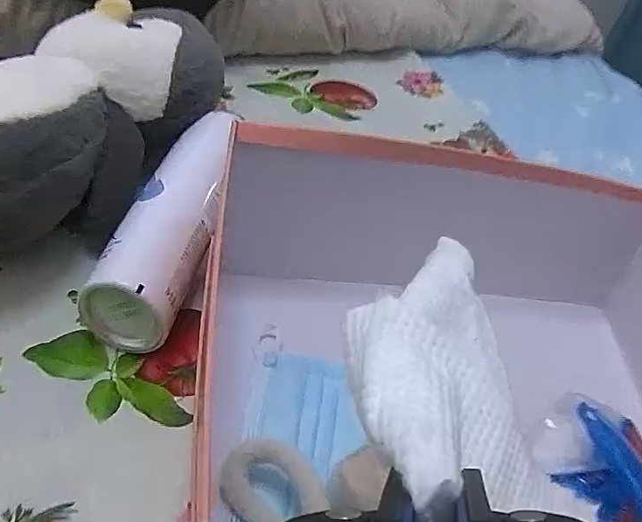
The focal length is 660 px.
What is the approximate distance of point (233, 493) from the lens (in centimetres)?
31.5

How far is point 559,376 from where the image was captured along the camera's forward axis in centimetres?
42.8

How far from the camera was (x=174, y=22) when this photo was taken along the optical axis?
484 millimetres

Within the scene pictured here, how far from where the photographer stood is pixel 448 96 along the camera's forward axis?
0.70 metres

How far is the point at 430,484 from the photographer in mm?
126

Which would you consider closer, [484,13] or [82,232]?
[82,232]

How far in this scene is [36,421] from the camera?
34.0 centimetres

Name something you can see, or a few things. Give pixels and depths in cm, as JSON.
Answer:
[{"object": "white waffle-textured cloth", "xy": [438, 370], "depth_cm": 17.1}, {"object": "pink-rimmed white box", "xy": [438, 156], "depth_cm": 39.5}]

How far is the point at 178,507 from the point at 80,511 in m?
0.05

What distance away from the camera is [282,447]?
0.32 meters

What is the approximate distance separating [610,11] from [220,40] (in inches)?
80.41

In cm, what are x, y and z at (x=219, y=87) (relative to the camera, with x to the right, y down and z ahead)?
(-8.3, -13.8, 50.5)

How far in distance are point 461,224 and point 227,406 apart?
0.19 meters

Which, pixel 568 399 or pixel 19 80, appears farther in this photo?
pixel 568 399

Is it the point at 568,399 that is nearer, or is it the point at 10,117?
the point at 10,117

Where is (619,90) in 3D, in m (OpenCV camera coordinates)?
(0.420, -0.258, 0.857)

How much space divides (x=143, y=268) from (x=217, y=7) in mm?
350

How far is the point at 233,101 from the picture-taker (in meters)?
0.60
